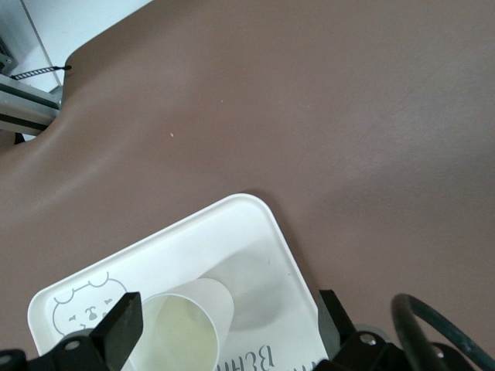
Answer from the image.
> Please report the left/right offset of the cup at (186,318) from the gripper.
left by 5.0 centimeters
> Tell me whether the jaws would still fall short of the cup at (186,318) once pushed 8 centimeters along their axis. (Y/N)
Y
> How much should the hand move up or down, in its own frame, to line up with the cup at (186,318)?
down by 8.6 centimeters
